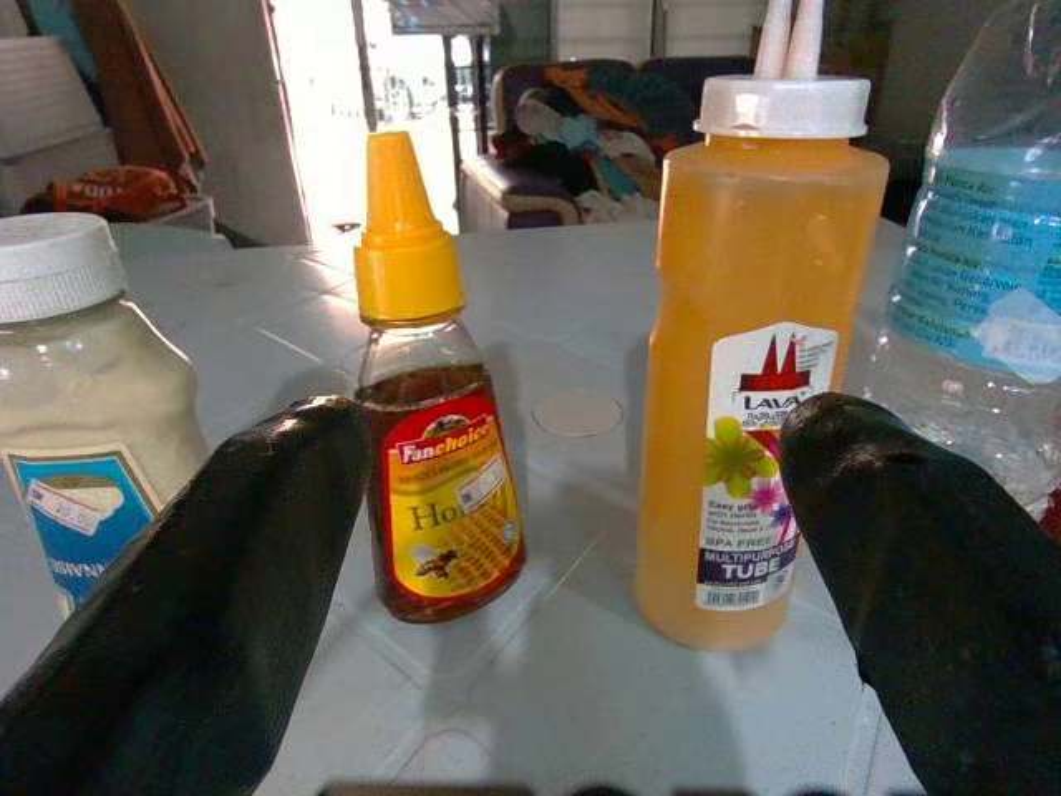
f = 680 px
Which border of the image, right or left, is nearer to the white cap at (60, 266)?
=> left
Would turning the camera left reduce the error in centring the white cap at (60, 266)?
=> yes
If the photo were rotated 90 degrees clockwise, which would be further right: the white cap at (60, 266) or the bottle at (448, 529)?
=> the white cap
